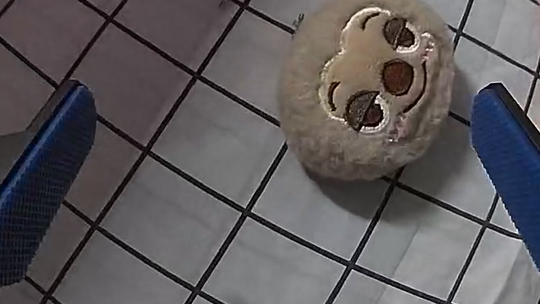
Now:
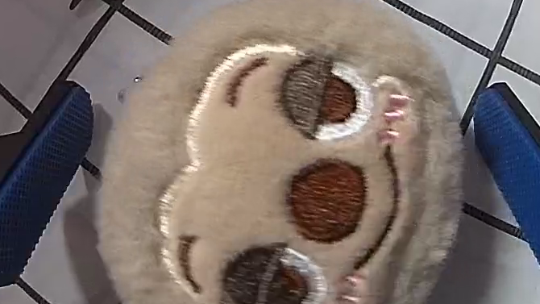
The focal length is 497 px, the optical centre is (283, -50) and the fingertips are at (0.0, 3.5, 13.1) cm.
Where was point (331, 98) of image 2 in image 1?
[403, 36]
